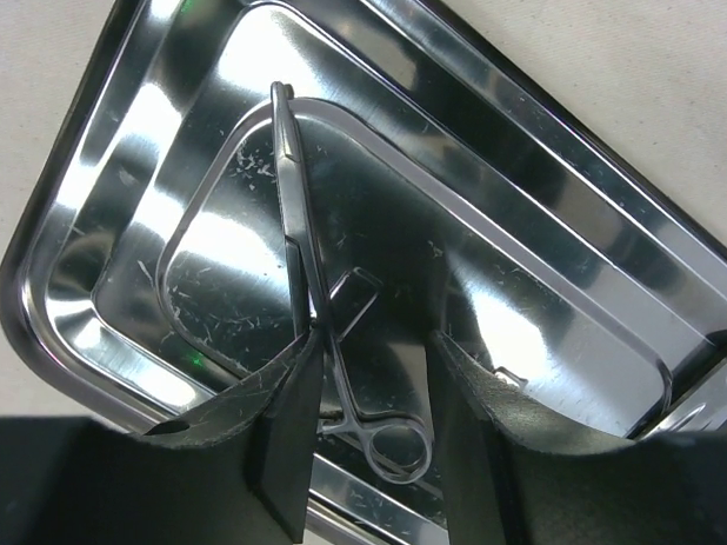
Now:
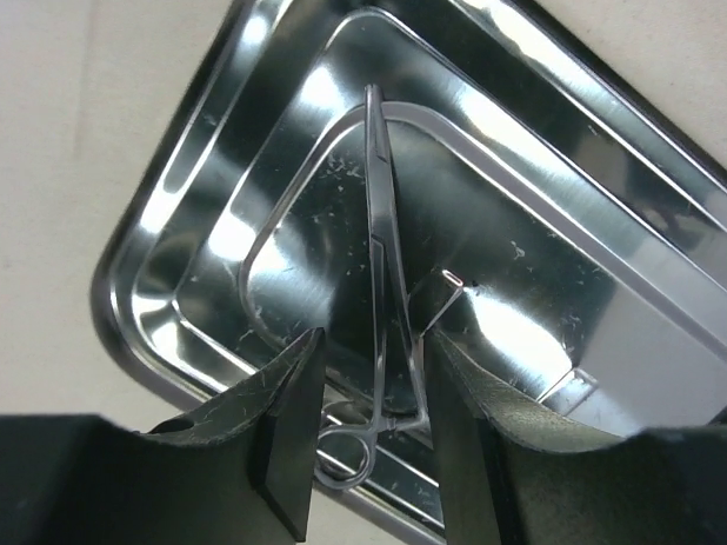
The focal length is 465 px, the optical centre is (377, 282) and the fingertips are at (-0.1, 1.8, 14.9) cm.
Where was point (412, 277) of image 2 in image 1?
[329, 278]
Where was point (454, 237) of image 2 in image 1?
[370, 237]
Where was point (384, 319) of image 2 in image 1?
[303, 321]
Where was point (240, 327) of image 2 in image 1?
[161, 329]
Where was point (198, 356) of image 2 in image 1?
[120, 359]
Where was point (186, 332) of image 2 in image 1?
[107, 335]
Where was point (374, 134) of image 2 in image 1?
[283, 133]
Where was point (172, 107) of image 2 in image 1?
[69, 105]
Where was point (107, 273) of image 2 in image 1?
[14, 277]
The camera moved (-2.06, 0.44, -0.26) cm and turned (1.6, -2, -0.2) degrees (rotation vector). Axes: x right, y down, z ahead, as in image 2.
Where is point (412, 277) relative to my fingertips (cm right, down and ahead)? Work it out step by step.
Same point in image 1: (329, 278)
Lens distortion: small
Corrected for the turn = (329, 278) rotated by (-1.6, 2, 0.2) degrees = (345, 291)
Shift in x = 345 - 412 = -67 px
Pixels from centre = 345 - 377 = -32 px
Depth = (focal length * move right - pixels from centre * move ahead) / shift = (465 * (-2.06) - (-32) * (-0.26)) / (-67) = (-957.9 - 8.32) / (-67) = -966.22 / (-67) = 14.4 cm
Right of the camera = (x - centre x) * depth / focal length = (412 - 377) * 14.4 / 465 = 1.1 cm
Down from the camera = (y - centre y) * depth / focal length = (277 - 282) * 14.4 / 465 = -0.2 cm
From the fingertips = (right, down, depth) - fingertips = (1.1, -0.2, 14.4) - (-0.1, 1.8, 14.9) = (1.2, -2.0, -0.5) cm
Between the fingers? maybe
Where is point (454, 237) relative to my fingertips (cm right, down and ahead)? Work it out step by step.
Same point in image 1: (370, 237)
Lens distortion: small
Corrected for the turn = (370, 237) rotated by (-1.6, 2, 0.2) degrees = (386, 250)
Shift in x = 386 - 454 = -68 px
Pixels from centre = 386 - 377 = 9 px
Depth = (focal length * move right - pixels from centre * move ahead) / shift = (465 * (-2.06) - 9 * (-0.26)) / (-68) = (-957.9 - (-2.34)) / (-68) = -955.56 / (-68) = 14.1 cm
Right of the camera = (x - centre x) * depth / focal length = (454 - 377) * 14.1 / 465 = 2.3 cm
Down from the camera = (y - centre y) * depth / focal length = (237 - 282) * 14.1 / 465 = -1.4 cm
From the fingertips = (right, down, depth) - fingertips = (2.3, -1.4, 14.1) - (-0.1, 1.8, 14.9) = (2.4, -3.2, -0.8) cm
Between the fingers? no
